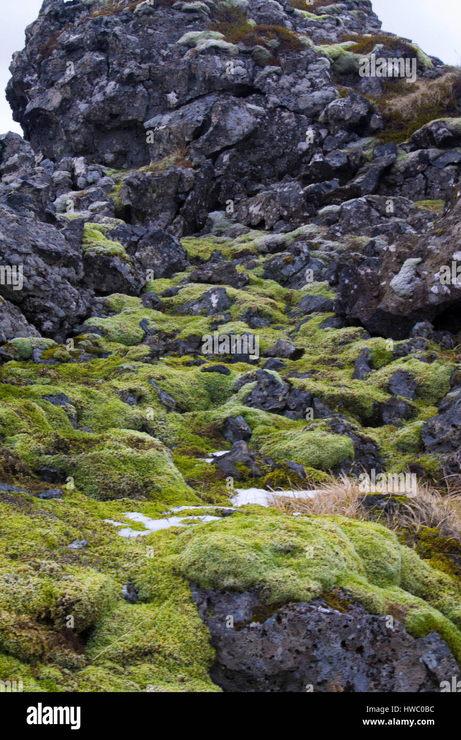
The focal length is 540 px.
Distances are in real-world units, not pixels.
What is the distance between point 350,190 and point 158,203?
8831 millimetres

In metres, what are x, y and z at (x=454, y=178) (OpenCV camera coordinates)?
(9.94, -8.50, 24.03)

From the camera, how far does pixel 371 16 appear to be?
44906mm

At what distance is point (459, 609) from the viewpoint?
19.0 feet

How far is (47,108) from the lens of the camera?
3469cm

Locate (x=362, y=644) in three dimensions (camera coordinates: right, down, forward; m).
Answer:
(1.19, 2.49, 4.89)

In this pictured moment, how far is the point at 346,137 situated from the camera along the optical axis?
27.7 m

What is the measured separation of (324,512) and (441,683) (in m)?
2.88

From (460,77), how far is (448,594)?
31480 mm

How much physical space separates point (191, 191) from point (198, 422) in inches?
665

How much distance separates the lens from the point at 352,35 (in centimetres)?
3850

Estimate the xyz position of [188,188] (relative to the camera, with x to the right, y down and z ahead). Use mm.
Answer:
(-1969, -8566, 25500)

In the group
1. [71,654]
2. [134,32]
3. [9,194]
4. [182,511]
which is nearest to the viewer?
[71,654]

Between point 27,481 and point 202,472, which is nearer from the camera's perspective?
point 27,481

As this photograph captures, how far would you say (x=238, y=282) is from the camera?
20344 millimetres

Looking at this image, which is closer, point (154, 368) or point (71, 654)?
point (71, 654)

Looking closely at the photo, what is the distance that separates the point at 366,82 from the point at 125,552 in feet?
109

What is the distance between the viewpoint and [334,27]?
39.8m

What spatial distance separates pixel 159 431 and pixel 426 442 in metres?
5.22

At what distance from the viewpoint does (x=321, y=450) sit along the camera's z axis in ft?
32.7

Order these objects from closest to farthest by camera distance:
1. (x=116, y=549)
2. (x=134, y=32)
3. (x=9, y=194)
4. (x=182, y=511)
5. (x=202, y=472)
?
(x=116, y=549)
(x=182, y=511)
(x=202, y=472)
(x=9, y=194)
(x=134, y=32)

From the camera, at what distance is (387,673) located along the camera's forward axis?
4.90 meters

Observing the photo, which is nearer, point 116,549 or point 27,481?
point 116,549
